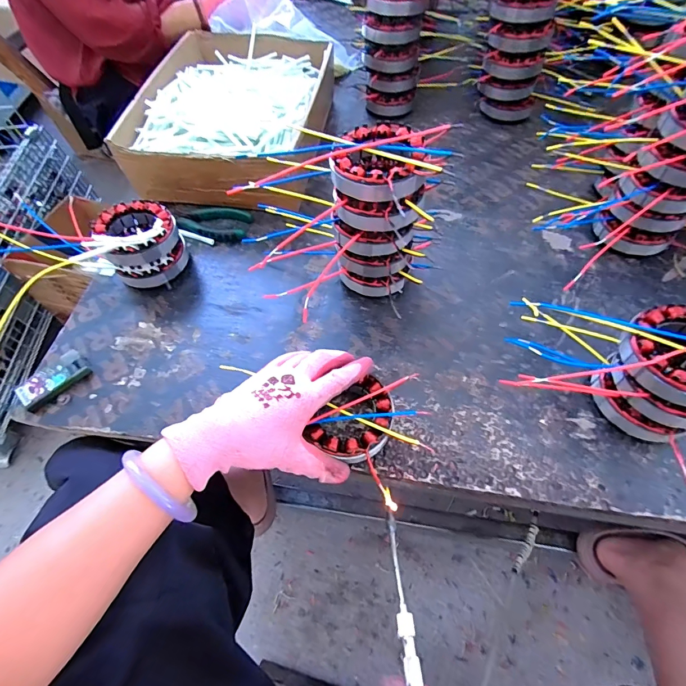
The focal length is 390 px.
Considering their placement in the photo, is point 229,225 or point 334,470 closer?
point 334,470

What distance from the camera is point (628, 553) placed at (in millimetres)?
589

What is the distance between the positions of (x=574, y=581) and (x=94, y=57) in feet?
4.601

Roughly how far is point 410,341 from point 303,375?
0.149 m

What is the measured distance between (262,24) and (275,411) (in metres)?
0.649

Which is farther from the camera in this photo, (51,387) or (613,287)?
(613,287)

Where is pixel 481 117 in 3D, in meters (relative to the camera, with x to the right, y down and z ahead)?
(0.231, -0.377, 0.652)

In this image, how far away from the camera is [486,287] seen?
0.469 m

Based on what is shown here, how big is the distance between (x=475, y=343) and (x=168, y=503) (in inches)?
12.70

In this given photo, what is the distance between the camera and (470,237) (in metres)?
0.511

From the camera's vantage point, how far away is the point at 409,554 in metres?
0.820

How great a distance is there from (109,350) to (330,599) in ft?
2.131

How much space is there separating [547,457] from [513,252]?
0.857 ft

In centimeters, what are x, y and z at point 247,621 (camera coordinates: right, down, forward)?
(-19.1, 55.9, 78.2)

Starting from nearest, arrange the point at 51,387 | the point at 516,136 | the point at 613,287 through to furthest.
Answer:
the point at 51,387
the point at 613,287
the point at 516,136

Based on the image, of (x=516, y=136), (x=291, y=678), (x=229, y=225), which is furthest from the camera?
(x=291, y=678)

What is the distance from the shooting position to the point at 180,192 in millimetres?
528

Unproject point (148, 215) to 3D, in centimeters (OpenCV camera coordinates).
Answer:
(-23.0, -15.2, 46.2)

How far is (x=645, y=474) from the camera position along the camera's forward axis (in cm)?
34.8

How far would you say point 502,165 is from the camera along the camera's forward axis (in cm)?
58.7

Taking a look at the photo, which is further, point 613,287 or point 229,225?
point 229,225

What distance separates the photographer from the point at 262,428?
29.8 cm

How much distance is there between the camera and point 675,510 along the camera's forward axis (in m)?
0.331
